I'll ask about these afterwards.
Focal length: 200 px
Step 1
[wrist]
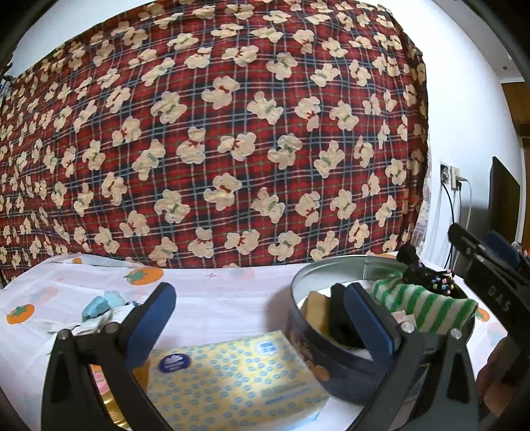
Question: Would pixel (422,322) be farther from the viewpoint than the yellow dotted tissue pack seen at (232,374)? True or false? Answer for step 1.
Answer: true

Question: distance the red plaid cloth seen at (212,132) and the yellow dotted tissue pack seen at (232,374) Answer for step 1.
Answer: approximately 38.7 centimetres

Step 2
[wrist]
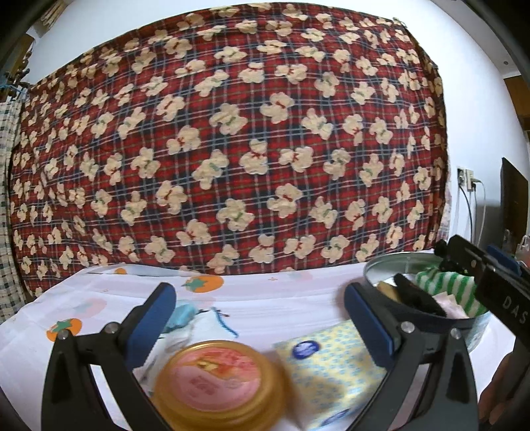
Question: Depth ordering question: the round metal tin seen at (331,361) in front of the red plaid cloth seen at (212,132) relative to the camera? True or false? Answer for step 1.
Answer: true

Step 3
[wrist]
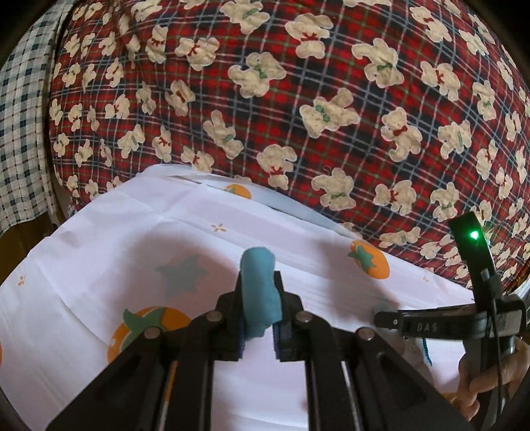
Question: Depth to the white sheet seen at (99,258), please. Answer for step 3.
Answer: approximately 16.8 centimetres

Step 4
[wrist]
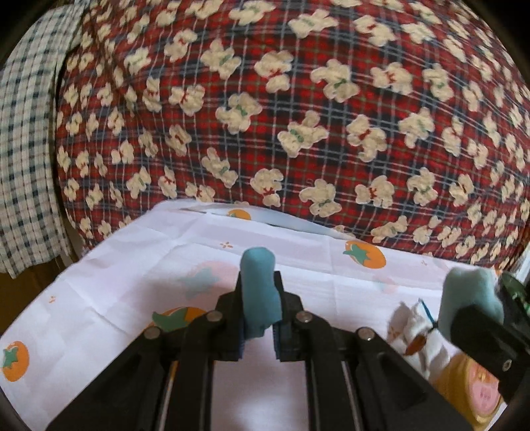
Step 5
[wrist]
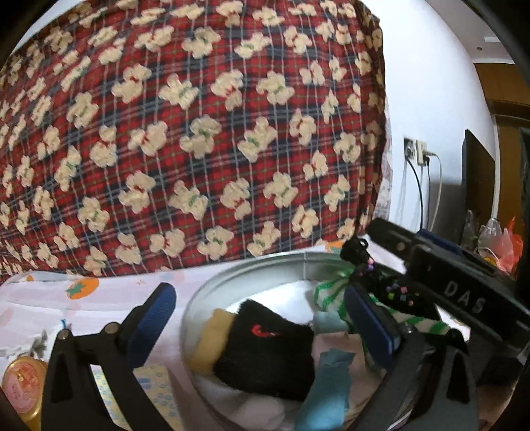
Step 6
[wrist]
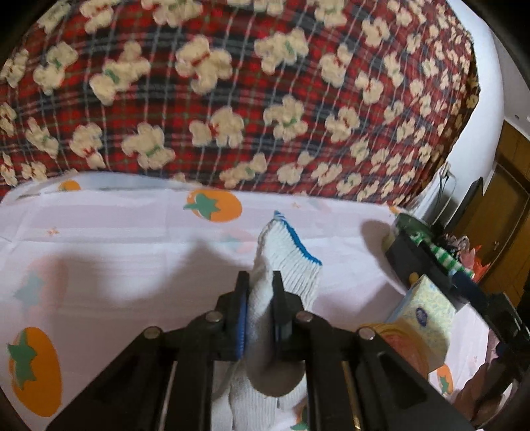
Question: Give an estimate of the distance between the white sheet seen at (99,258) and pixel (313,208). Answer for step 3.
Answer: approximately 30.8 centimetres

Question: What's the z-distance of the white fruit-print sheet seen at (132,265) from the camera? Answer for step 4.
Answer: approximately 23.3 centimetres

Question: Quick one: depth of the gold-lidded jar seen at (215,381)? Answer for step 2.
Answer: approximately 12.6 centimetres

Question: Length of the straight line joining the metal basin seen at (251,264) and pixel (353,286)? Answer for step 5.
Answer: approximately 20.1 centimetres

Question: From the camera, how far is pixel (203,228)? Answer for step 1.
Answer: approximately 40.9 centimetres

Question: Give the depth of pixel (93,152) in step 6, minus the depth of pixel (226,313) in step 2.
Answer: -11.7 centimetres

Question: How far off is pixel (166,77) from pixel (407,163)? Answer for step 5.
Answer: approximately 71.0 centimetres

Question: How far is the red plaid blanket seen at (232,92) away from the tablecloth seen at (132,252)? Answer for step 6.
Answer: approximately 22.5 centimetres

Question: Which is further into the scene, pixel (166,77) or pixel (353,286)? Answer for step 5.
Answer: pixel (166,77)

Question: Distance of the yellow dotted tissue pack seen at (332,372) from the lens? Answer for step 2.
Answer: approximately 12.6 centimetres

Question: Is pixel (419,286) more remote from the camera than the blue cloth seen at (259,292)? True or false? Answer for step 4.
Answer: true

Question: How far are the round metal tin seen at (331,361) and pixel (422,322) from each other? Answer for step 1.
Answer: approximately 15.6 centimetres

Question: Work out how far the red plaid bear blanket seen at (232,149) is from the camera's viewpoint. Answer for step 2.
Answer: approximately 39.8 centimetres

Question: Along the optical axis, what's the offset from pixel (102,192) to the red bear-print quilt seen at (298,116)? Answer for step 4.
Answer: approximately -18.2 centimetres

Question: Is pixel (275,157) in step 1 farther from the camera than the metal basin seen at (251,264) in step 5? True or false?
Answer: true

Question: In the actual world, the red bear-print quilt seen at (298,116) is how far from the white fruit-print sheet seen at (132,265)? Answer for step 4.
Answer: approximately 32.3 centimetres

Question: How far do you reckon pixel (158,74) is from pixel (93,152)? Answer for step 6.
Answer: approximately 14.0 centimetres

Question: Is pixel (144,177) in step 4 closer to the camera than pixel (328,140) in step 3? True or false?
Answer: false

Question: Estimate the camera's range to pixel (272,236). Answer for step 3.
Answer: approximately 28.5 centimetres

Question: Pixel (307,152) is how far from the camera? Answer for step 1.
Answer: approximately 39.6 centimetres

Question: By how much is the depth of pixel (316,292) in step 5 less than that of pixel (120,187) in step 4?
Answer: 17.6 centimetres

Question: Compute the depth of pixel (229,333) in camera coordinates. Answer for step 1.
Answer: approximately 24.3 centimetres

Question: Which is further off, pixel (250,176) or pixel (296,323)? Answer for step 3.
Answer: pixel (250,176)

